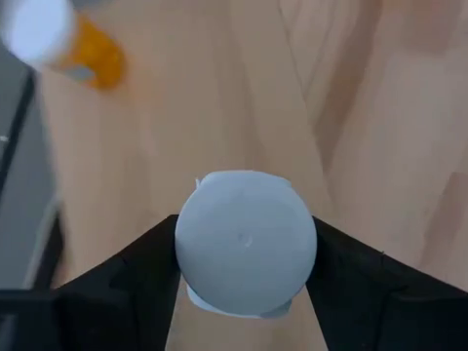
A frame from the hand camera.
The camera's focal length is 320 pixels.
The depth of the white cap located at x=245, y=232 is 82 millimetres.
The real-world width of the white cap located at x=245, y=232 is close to 38 millimetres.
